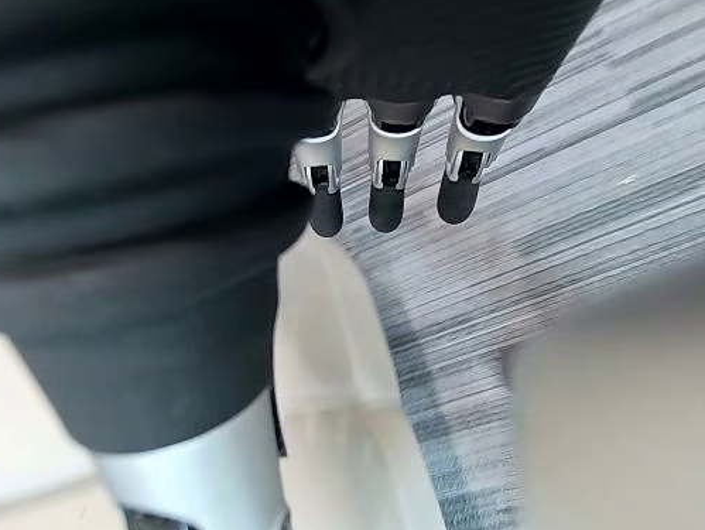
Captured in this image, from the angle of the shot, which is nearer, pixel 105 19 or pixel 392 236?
pixel 105 19

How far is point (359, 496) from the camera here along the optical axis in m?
0.344

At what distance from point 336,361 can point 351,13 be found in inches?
14.83

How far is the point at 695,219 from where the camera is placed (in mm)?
527

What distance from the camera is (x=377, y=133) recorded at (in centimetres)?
14.7

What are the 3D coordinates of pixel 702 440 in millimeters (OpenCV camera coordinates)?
(111, 56, 135)

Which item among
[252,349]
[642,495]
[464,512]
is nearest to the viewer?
[252,349]

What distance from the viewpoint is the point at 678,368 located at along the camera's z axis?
14.1 centimetres

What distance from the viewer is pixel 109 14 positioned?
4.1cm

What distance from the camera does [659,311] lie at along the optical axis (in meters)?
0.149

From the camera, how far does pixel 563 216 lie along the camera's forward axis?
586 millimetres

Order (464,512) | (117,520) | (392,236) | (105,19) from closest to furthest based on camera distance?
1. (105,19)
2. (117,520)
3. (464,512)
4. (392,236)

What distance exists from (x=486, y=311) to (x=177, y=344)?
1.907 ft

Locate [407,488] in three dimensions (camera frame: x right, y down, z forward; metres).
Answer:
(0.055, 0.222, 0.427)

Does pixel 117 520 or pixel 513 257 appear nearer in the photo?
pixel 117 520

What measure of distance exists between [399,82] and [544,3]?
0.026m

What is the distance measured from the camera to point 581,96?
612mm

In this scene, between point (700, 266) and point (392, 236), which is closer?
point (700, 266)

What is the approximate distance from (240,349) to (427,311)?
58.0 cm

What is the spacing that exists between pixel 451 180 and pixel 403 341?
494mm

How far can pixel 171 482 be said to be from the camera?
0.205ft

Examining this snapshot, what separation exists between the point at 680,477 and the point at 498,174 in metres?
0.547

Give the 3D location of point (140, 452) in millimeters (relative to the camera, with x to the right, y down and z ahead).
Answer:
(-30, 26, 61)
